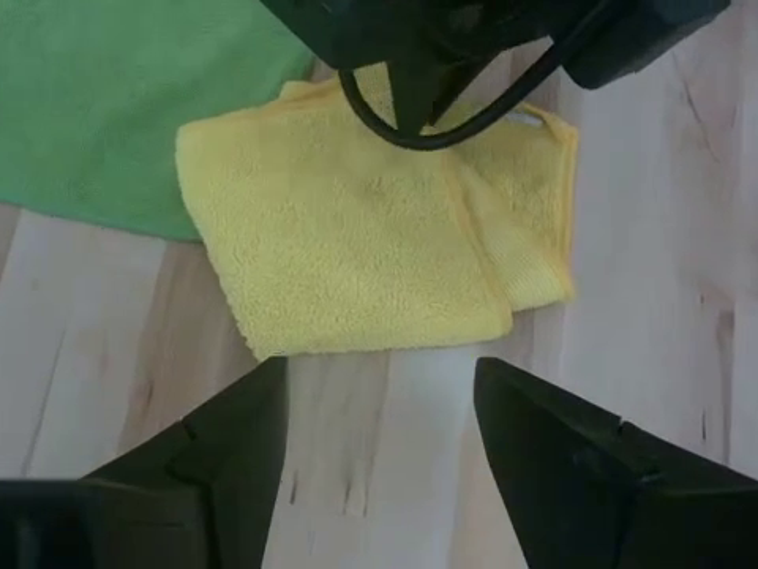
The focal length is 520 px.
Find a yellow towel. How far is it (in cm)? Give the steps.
Position in the image: (386, 245)
Edges: (197, 226), (571, 199)
Apparent size = √((571 − 197)² + (226 − 199)²) = 375 px
Physical size ≈ 20.0 cm
Depth = focal length × physical size ÷ apparent size = 520 × 20.0 ÷ 375 = 27.7 cm
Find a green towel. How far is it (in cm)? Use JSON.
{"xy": [13, 101], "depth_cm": 29.8}
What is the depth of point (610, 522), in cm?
6.2
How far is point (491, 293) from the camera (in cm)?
27.0
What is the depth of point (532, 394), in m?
0.085
